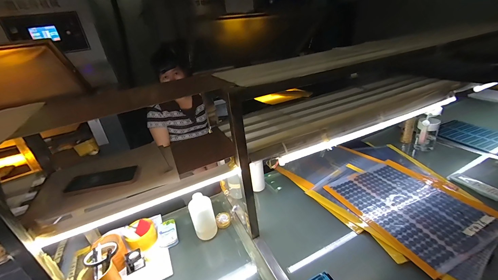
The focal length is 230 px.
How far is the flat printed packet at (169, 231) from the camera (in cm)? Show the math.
Opposite edges: (168, 219), (168, 248)
Physical size: about 10.1 cm
Size in pixels = 248 - 219 = 29 px
Depth = focal length * physical size / size in pixels = 230 * 10.1 / 29 = 80.1 cm
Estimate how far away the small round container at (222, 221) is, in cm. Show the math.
Opposite edges: (223, 212), (223, 228)
Physical size: about 6.1 cm
Size in pixels = 228 - 212 = 16 px
Depth = focal length * physical size / size in pixels = 230 * 6.1 / 16 = 87.7 cm
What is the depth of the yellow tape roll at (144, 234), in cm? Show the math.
Opposite edges: (124, 236), (157, 236)
Physical size: about 11.4 cm
Size in pixels = 157 - 124 = 33 px
Depth = focal length * physical size / size in pixels = 230 * 11.4 / 33 = 79.5 cm
